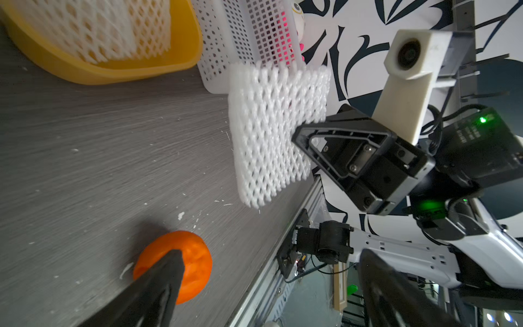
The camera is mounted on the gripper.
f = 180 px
Measured from the fingertips, the yellow tub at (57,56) is 18.8 cm away.
